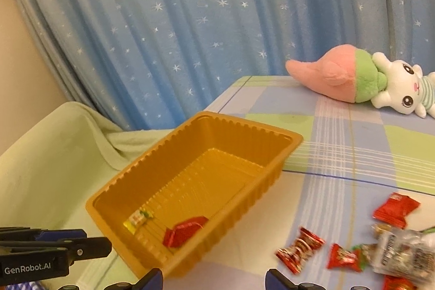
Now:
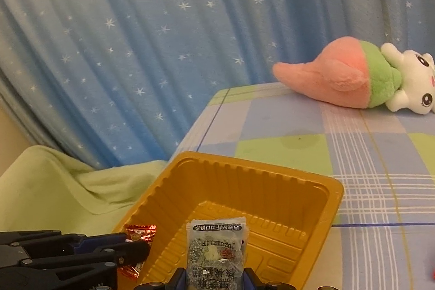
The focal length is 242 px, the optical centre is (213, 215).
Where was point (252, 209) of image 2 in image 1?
[244, 155]
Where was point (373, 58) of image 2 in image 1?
[362, 62]
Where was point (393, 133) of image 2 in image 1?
[371, 122]
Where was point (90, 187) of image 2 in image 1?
[117, 145]
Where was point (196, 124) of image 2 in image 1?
[218, 99]
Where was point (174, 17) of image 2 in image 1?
[213, 11]
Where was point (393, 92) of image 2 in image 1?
[377, 91]
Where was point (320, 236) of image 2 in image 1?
[278, 161]
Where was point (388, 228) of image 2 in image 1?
[343, 180]
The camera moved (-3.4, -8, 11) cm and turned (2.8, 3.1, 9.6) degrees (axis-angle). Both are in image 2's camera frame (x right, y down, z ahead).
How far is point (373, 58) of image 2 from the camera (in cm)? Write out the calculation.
Same point in image 1: (362, 62)
Lens distortion: too large to triangulate
Depth by eye ≈ 26.3 cm
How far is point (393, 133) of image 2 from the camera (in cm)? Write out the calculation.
Same point in image 1: (371, 122)
Lens distortion: too large to triangulate
Depth by eye ≈ 29.2 cm
